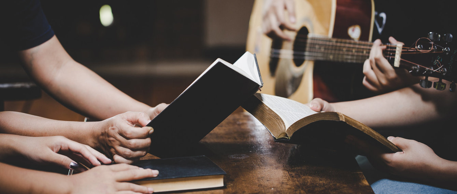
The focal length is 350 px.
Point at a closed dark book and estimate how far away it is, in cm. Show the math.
Position in the image: (204, 103)
Edges: (150, 149), (256, 62)
Apparent size = √((256 - 150)² + (149 - 62)²) = 137 px
Actual size ≈ 20.9 cm
Distance = focal length · actual size / apparent size = 350 · 20.9 / 137 = 53.4 cm
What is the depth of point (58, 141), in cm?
49.5
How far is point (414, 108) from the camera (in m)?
0.765
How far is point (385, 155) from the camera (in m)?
0.541
